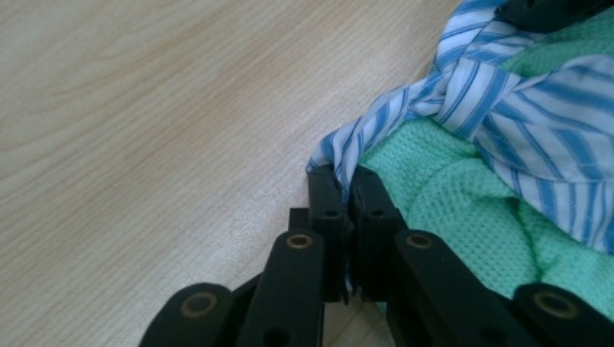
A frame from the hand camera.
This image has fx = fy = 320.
Prompt: So which is further, the spot at (x=442, y=16) or the green cloth located at (x=451, y=195)?
Response: The spot at (x=442, y=16)

Prompt: Depth estimate for the spot at (x=220, y=113), please.
Response: 123 mm

Prompt: From the spot at (x=442, y=16), how far is the green cloth located at (x=451, y=195)?
Response: 86 mm

Prompt: How far from the spot at (x=220, y=113) is the spot at (x=110, y=239)?
Response: 61 mm

Prompt: How far off is the spot at (x=459, y=22) from whoever took this picture?
Response: 97 mm

